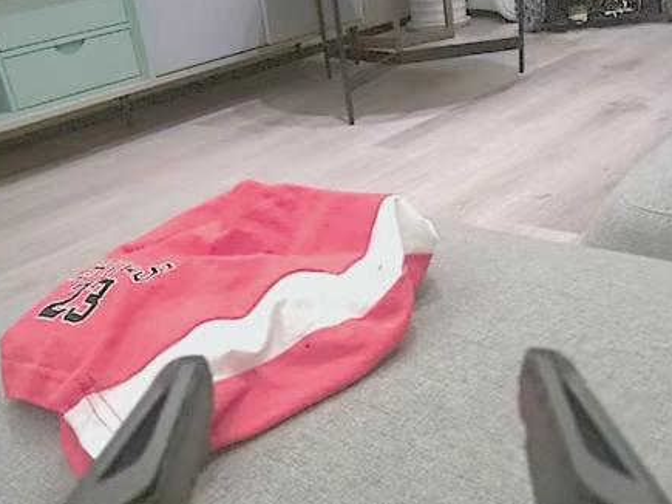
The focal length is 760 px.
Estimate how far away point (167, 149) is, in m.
2.206
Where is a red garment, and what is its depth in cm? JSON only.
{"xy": [268, 283], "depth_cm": 36.1}
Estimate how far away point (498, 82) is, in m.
2.425
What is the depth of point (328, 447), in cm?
29.2
